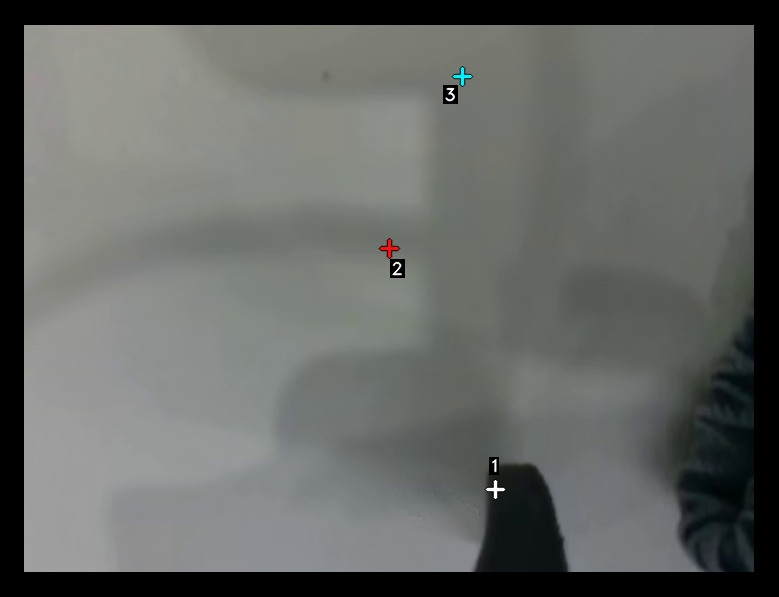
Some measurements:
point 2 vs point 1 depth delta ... 2.8cm
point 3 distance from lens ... 14.1cm
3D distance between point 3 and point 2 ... 3.0cm
